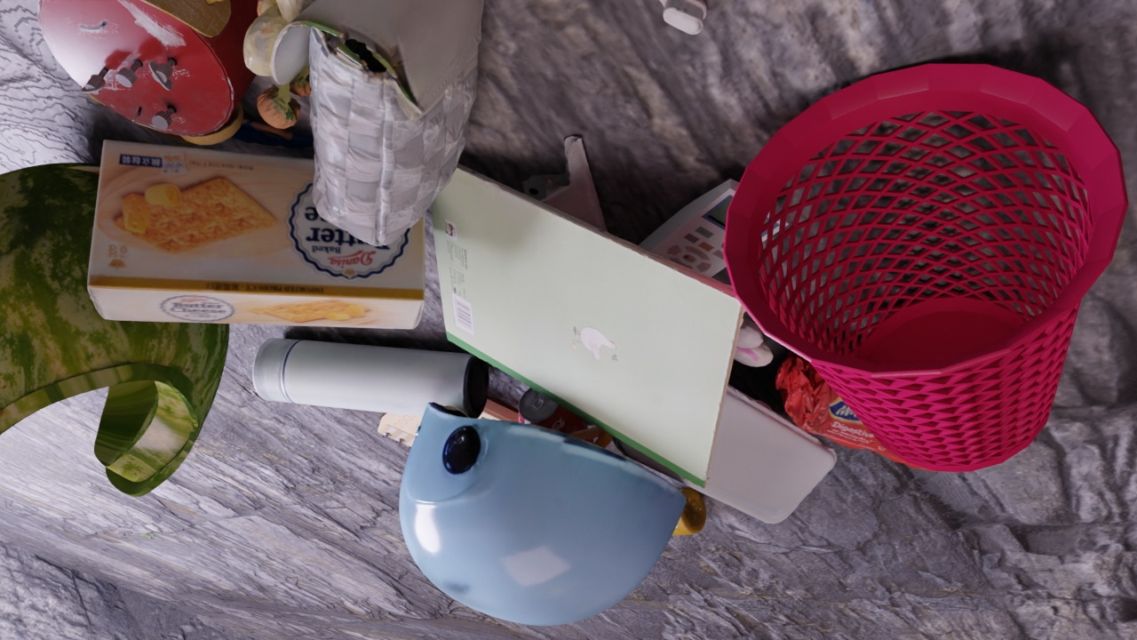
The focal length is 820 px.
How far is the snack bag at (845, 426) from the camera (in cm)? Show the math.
Edges: (791, 354), (916, 469)
True span across the line of sight ≈ 13.8 cm
Apparent span = √((916 − 791)² + (469 − 354)²) = 170 px
Depth = focal length × true span ÷ apparent span = 820 × 13.8 ÷ 170 = 66.6 cm
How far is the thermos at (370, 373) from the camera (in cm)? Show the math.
Edges: (253, 369), (488, 388)
True span across the line of sight ≈ 23.4 cm
Apparent span = √((488 − 253)² + (388 − 369)²) = 236 px
Depth = focal length × true span ÷ apparent span = 820 × 23.4 ÷ 236 = 81.3 cm
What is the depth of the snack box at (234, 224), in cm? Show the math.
Edges: (92, 231), (424, 241)
True span across the line of sight ≈ 22.7 cm
Apparent span = √((424 − 92)² + (241 − 231)²) = 332 px
Depth = focal length × true span ÷ apparent span = 820 × 22.7 ÷ 332 = 56.1 cm
